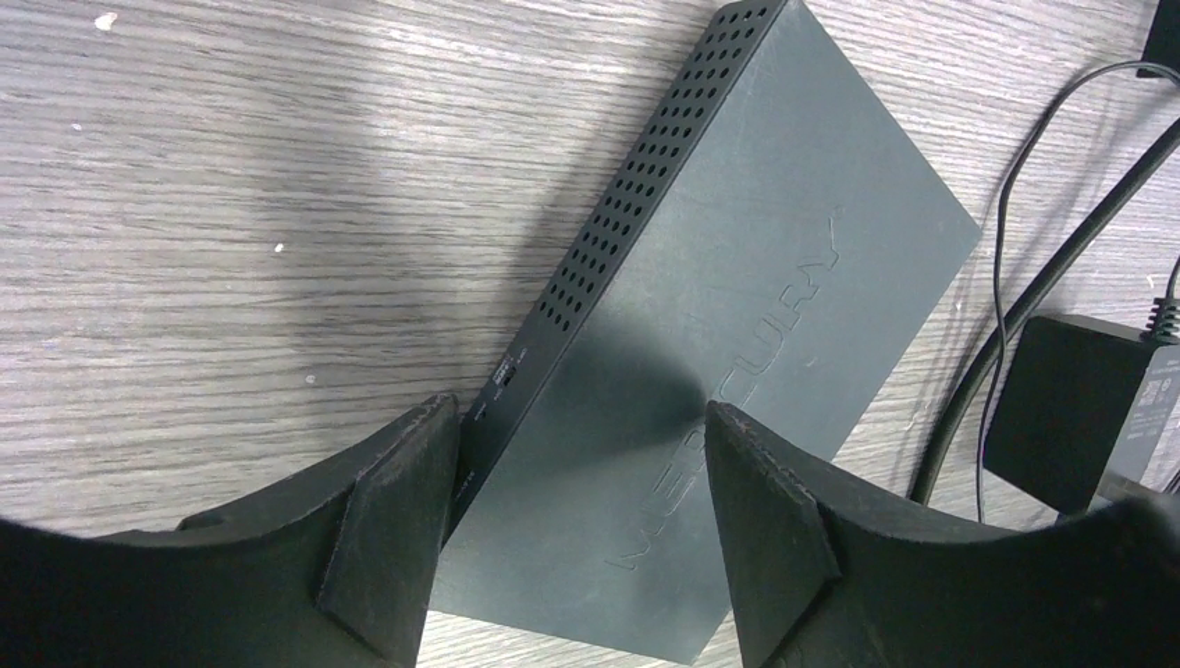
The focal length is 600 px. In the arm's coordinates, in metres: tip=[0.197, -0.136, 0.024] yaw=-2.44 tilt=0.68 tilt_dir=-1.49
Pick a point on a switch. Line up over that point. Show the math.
Switch: at (752, 320)
Where the gripper would land: (579, 410)
Gap right in the picture ≈ 0.041 m
Gap up in the picture ≈ 0.022 m
Picture right, in the arm's axes = (cos(yaw), sin(yaw)) = (cos(-2.44), sin(-2.44)) = (-0.764, -0.645)
Picture up, in the arm's axes = (-sin(yaw), cos(yaw)) = (0.645, -0.764)
Move = gap right · picture right + gap up · picture up = 0.041 · (-0.764, -0.645) + 0.022 · (0.645, -0.764) = (-0.017, -0.043) m
Target = tip + move = (0.197, -0.136) + (-0.017, -0.043) = (0.180, -0.179) m
Distance to move = √((-0.017)² + (-0.043)²) = 0.046 m
Lined up before moving (within 0.02 m)? 0.046 ≥ 0.02, so no
